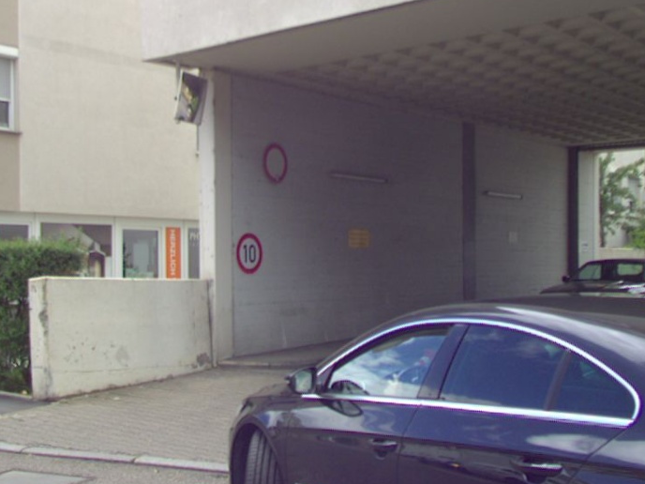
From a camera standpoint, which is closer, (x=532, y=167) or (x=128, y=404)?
(x=128, y=404)

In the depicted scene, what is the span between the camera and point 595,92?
15.5m

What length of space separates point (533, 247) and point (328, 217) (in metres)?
7.35

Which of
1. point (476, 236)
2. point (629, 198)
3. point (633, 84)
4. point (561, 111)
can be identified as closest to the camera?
point (633, 84)

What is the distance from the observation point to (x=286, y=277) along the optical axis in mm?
13756

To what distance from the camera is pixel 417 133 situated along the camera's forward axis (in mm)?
16854

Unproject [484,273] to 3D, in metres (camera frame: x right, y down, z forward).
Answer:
(3.12, 0.61, 18.75)

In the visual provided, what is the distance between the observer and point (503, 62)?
13.2 m

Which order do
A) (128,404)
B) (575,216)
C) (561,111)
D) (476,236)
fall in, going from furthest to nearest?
1. (575,216)
2. (476,236)
3. (561,111)
4. (128,404)

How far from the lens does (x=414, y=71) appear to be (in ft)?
43.9

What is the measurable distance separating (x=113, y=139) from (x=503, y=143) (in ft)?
25.8

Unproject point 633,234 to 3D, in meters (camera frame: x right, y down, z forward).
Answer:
(8.99, -0.20, 28.47)

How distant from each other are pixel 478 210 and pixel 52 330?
1034 centimetres

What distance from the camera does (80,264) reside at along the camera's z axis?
1136 cm

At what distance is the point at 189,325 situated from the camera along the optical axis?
12207 mm

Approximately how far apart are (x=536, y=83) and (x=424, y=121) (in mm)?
3088

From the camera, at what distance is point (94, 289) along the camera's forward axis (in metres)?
10.9

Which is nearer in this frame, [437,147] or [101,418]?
[101,418]

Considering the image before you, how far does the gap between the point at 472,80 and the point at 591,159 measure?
996 centimetres

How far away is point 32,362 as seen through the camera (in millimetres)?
10460

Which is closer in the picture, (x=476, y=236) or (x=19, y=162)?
(x=19, y=162)

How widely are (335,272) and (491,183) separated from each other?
5.53 metres

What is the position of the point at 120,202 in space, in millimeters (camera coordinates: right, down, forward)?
(-3855, -742, 17528)
